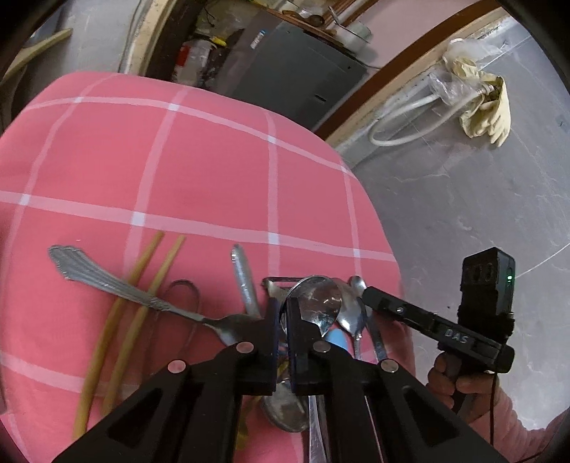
I need to know: is the patterned-handle spoon at (x=118, y=281) over 40 mm from the camera? (yes/no)
=> Yes
Which one is deeper in the image, the point at (x=358, y=266) or the knife at (x=244, y=281)?
=> The point at (x=358, y=266)
Find the real distance, not the image one, between the point at (x=288, y=196) and the large steel spoon at (x=317, y=303).
=> 94 mm
